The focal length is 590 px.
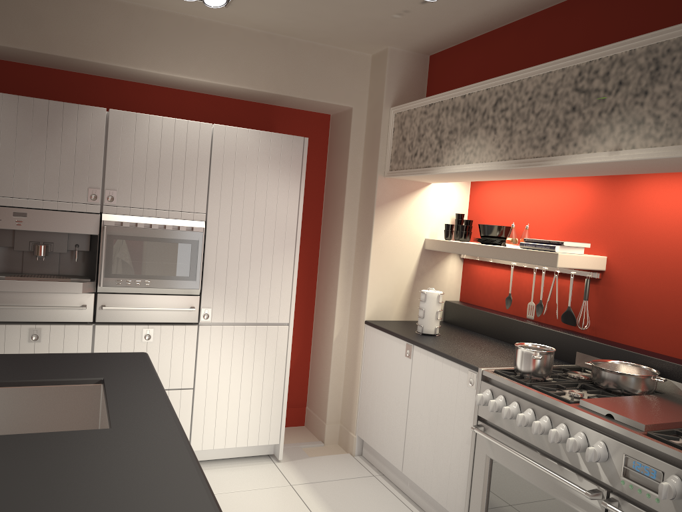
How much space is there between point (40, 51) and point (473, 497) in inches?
141

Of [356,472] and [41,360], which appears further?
[356,472]

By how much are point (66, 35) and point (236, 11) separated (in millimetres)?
1049

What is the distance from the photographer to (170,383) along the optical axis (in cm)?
378

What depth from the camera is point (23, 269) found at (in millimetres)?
3567

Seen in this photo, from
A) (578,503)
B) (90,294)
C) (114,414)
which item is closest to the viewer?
(114,414)

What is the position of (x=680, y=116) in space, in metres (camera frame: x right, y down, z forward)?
(1.28, -0.51, 2.24)

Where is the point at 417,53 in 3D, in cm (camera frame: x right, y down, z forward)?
(56, -146, 435)

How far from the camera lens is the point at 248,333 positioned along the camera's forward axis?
3966 millimetres

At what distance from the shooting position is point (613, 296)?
3370mm

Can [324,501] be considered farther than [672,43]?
Yes

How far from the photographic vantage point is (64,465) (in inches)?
60.1

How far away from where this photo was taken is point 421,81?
4.39 m

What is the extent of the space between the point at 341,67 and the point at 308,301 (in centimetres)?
187

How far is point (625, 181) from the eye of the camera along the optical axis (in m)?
3.34

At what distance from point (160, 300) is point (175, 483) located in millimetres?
2368

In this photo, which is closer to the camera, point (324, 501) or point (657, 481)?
point (657, 481)

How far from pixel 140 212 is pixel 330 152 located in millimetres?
1756

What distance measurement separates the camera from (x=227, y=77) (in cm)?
407

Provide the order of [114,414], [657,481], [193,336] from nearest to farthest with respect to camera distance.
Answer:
1. [114,414]
2. [657,481]
3. [193,336]

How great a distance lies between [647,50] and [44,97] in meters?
3.64

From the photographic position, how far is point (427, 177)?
4.04 metres

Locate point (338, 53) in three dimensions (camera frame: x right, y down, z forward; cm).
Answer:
(-2, -148, 439)
